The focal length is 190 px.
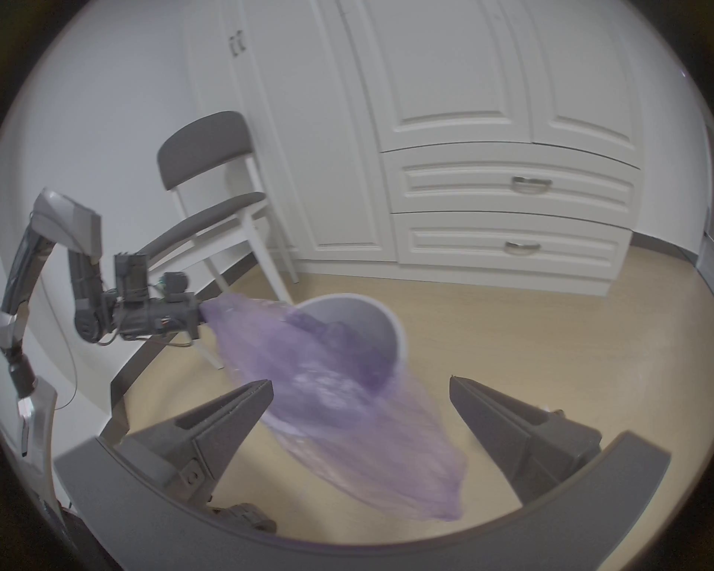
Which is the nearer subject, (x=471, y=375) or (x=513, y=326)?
(x=471, y=375)

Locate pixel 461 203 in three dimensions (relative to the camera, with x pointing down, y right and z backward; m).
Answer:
(-0.226, 0.286, -0.463)

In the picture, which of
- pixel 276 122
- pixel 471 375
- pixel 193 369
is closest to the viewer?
pixel 471 375

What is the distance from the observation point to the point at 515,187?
0.369 m

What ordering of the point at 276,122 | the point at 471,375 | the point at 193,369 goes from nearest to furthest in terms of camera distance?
1. the point at 471,375
2. the point at 276,122
3. the point at 193,369

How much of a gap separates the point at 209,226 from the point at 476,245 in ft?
2.290

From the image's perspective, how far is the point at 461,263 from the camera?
57.0 centimetres

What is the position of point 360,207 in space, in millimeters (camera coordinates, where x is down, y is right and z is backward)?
(-256, 14, -603)

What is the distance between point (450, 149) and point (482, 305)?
0.452m

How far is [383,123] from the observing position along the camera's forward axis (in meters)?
0.411

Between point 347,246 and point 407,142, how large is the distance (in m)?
0.415

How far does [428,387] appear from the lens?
0.387m

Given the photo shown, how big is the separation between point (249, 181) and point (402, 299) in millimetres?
799

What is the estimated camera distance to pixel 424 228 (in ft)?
1.821

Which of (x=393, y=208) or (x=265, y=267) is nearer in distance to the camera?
(x=265, y=267)

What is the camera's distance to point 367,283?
0.769 metres

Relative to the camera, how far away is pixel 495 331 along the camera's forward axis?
44.8cm

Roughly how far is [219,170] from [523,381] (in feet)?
4.436

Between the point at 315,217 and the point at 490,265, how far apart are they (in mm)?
633

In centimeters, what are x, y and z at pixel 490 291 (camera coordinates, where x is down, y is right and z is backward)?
(1.6, 44.9, -56.7)

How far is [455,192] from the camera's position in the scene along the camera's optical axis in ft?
1.478

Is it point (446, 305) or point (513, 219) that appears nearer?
point (513, 219)

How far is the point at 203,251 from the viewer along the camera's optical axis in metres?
0.373
